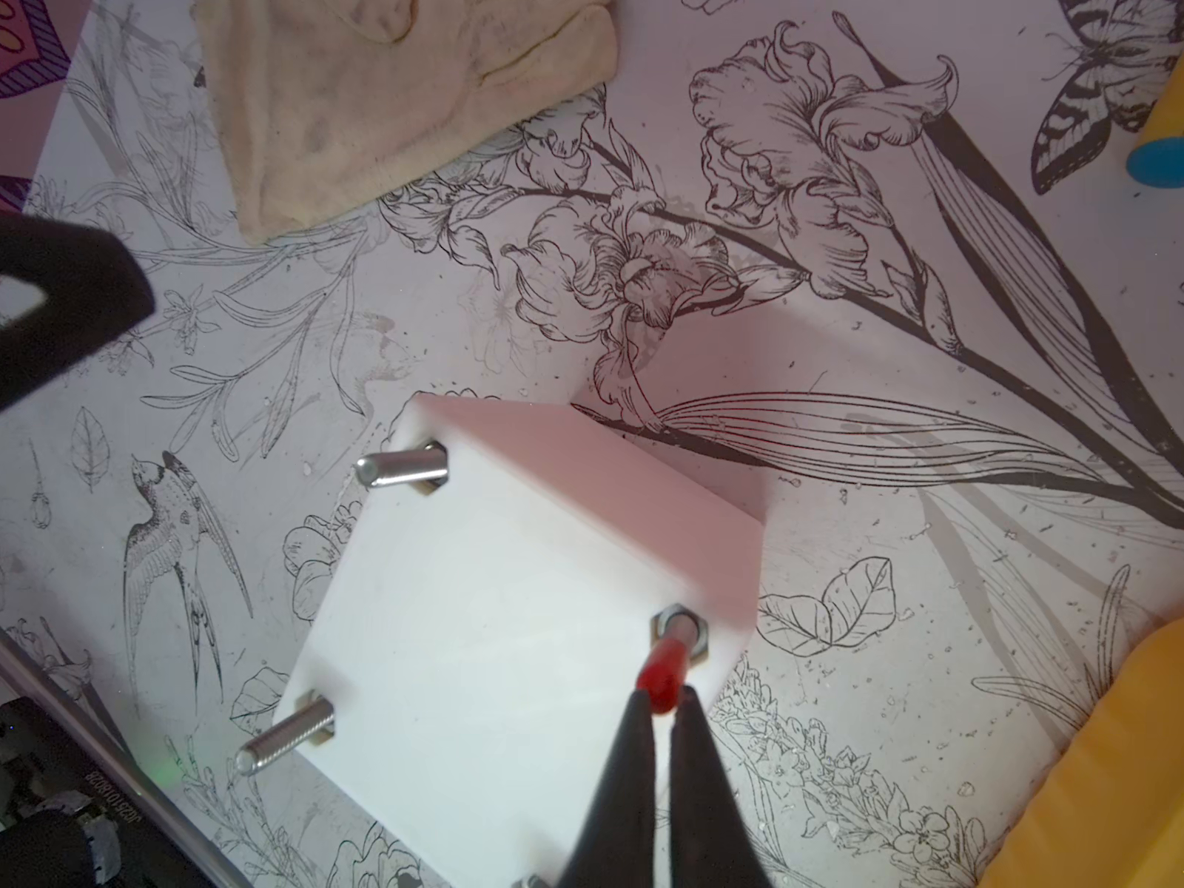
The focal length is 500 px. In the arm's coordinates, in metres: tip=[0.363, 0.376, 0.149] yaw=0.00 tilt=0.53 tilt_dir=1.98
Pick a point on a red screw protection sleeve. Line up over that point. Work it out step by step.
Red screw protection sleeve: pixel (664, 675)
Where the gripper would land: (684, 666)
Offset right in the image ≈ 0.000 m
Offset up in the image ≈ 0.007 m
Image right, in the arm's axes = (cos(yaw), sin(yaw)) = (cos(0.00), sin(0.00)) = (1.000, 0.000)
Image up, in the arm's axes = (-sin(yaw), cos(yaw)) = (0.000, 1.000)
Move = offset right × image right + offset up × image up = 0.000 × (1.000, 0.000) + 0.007 × (0.000, 1.000) = (0.000, 0.007) m
New position = tip + move = (0.363, 0.376) + (0.000, 0.007) = (0.363, 0.383) m
Length of the move = √(0.000² + 0.007²) = 0.007 m
Lined up already (within 0.02 m)? 0.007 < 0.02, so yes
